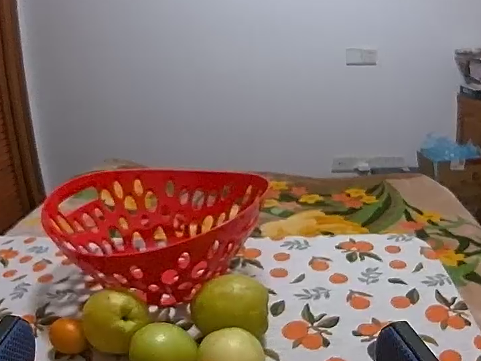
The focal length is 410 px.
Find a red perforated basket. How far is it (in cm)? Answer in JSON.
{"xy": [150, 227], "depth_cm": 52.7}
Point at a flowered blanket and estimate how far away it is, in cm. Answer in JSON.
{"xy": [384, 207], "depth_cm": 123.6}
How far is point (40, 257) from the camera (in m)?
0.53
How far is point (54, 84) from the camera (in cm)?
234.3
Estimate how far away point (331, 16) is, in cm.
196.5
